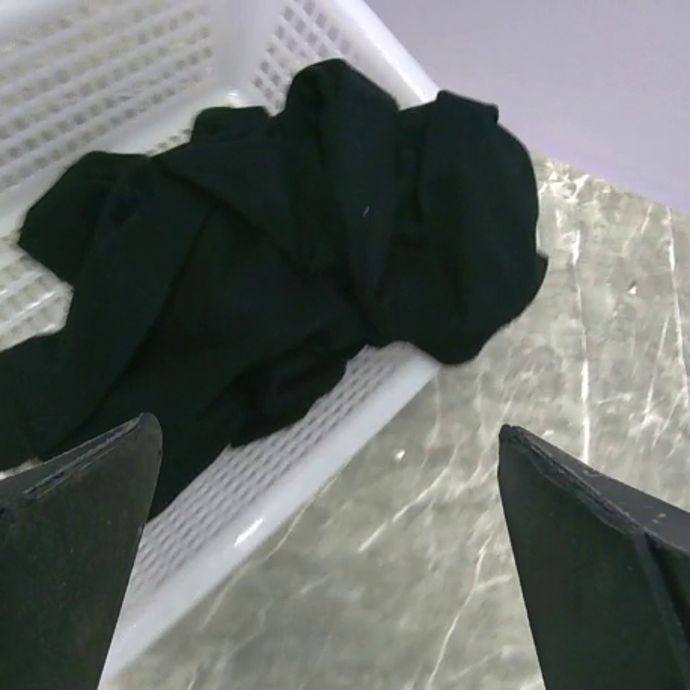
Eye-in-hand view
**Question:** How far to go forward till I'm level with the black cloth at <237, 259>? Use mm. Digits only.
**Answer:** 143

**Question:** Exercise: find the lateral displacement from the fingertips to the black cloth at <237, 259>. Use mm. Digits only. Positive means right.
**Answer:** -52

